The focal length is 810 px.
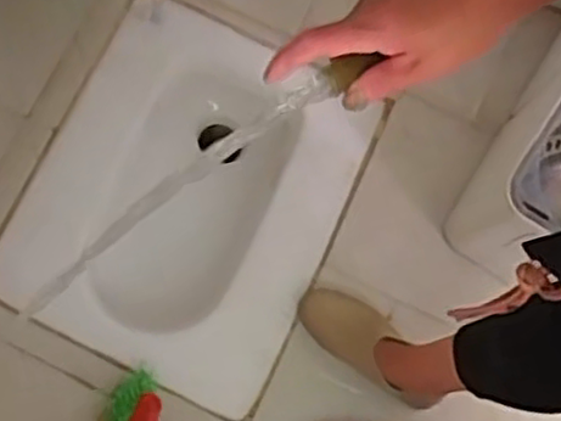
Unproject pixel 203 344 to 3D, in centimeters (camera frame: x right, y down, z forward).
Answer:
(-10.6, 18.3, 110.1)

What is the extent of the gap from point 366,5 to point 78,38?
0.797m

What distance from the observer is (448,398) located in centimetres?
108.2

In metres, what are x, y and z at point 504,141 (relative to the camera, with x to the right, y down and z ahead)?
(0.308, -0.096, 1.169)

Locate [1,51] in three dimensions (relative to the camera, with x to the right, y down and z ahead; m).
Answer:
(-0.401, -0.229, 1.126)

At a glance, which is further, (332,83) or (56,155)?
(56,155)

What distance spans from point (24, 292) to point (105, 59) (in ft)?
1.159

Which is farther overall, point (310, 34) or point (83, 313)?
point (83, 313)

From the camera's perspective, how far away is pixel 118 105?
1196mm

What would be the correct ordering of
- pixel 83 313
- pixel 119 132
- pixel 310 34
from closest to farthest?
1. pixel 310 34
2. pixel 83 313
3. pixel 119 132

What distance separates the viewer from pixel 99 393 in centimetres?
106.2

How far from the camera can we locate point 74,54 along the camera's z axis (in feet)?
3.816

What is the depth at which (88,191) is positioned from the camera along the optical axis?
1.187 m

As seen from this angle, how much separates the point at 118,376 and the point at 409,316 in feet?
1.333

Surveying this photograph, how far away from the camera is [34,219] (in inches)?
44.50

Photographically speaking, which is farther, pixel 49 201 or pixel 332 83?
pixel 49 201

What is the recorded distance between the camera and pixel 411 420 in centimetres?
112.5

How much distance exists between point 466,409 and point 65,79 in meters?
0.706

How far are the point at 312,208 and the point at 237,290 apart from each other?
15.9 cm

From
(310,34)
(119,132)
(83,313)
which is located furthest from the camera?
(119,132)

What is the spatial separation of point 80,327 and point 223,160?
0.392 metres

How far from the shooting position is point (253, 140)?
52.64 inches

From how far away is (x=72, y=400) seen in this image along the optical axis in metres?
1.057
